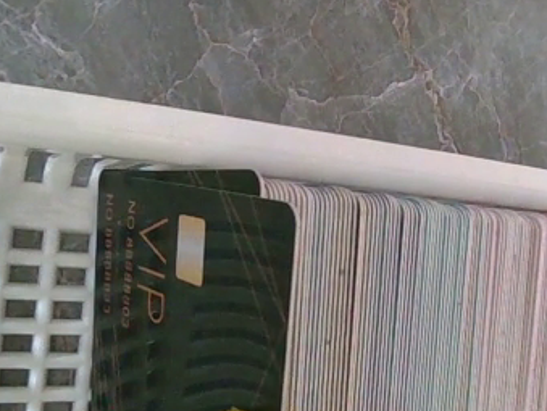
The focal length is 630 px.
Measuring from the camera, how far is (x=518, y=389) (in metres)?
0.119

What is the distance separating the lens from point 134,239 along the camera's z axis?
0.356 ft

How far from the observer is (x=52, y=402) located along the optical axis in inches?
5.38

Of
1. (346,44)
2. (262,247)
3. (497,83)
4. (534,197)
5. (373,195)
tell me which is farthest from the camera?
(497,83)

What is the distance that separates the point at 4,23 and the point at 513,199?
112 millimetres

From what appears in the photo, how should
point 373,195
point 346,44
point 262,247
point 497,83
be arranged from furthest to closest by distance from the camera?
1. point 497,83
2. point 346,44
3. point 373,195
4. point 262,247

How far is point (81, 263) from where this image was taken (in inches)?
5.28

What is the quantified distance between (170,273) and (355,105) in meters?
0.085

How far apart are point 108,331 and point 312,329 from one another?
0.042 m

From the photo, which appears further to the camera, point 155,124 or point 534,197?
point 534,197

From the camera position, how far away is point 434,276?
0.358 feet

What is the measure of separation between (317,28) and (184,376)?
0.097m

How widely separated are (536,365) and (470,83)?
0.090 m

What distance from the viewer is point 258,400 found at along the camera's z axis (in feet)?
0.283

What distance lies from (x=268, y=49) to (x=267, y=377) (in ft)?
0.304

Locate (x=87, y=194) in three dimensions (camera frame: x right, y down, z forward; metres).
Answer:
(-0.038, -0.002, 0.128)

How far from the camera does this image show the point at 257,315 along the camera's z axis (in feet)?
0.280

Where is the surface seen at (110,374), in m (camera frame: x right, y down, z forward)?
(-0.031, 0.032, 0.119)

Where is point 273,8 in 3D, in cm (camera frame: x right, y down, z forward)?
(0.0, -4.8, 15.4)

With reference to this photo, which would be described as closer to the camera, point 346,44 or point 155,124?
point 155,124

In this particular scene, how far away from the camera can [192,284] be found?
0.313ft

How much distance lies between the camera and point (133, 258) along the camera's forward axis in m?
0.109

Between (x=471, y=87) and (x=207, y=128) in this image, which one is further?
(x=471, y=87)
